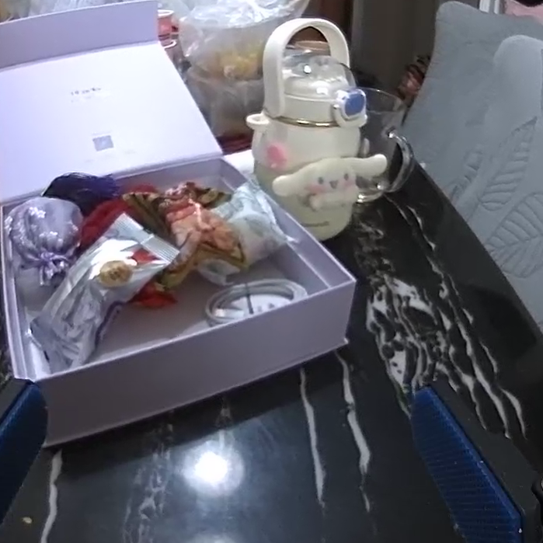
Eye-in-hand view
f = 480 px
Query: Guess how far the cream character kettle bottle is from the lens. Say it as you would aloud.
Result: Thirty-seven centimetres.
Query: Any idea how wide the cream character kettle bottle is? Say it as you would aloud.
Result: Ten centimetres.
